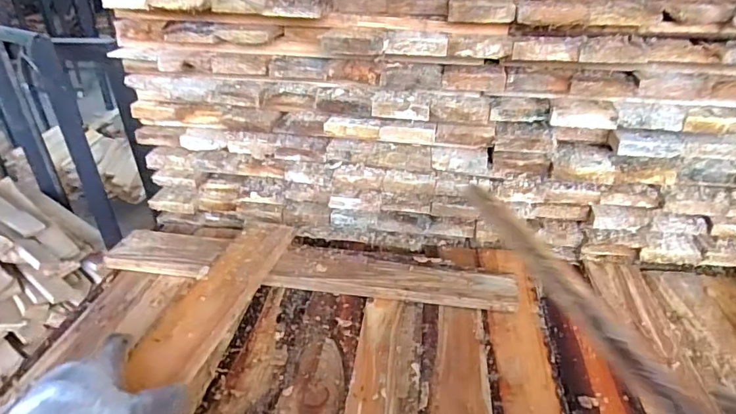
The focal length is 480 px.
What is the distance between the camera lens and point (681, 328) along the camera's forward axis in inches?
22.51

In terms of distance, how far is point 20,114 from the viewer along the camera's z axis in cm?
144.2

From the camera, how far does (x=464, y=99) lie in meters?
0.591

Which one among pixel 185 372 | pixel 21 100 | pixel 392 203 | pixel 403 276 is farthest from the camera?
pixel 21 100

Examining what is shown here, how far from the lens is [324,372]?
51.1 cm

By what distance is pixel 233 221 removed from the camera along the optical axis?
0.791 m

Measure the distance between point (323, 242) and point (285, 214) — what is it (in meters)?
0.072

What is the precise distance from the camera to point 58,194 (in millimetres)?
1564

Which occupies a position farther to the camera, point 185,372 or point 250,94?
point 250,94

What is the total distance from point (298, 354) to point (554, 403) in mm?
270

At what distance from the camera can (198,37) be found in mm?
608

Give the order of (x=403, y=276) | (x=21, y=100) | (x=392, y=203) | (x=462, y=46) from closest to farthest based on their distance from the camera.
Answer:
(x=462, y=46) → (x=403, y=276) → (x=392, y=203) → (x=21, y=100)

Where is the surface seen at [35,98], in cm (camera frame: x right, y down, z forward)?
(-102.0, -33.1, 147.5)

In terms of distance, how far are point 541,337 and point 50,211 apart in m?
1.306

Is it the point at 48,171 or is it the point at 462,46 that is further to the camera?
the point at 48,171

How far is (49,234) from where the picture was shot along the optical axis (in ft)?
4.106

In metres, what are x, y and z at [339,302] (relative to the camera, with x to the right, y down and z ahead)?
(-0.036, 0.120, 0.606)

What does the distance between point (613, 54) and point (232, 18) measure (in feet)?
1.506

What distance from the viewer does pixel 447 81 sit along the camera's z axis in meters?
0.576

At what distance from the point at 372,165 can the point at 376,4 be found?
0.206 metres

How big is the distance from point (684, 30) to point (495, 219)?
0.981 ft

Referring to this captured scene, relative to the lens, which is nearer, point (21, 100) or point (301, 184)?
point (301, 184)

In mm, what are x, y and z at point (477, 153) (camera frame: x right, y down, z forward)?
(146, -71, 642)
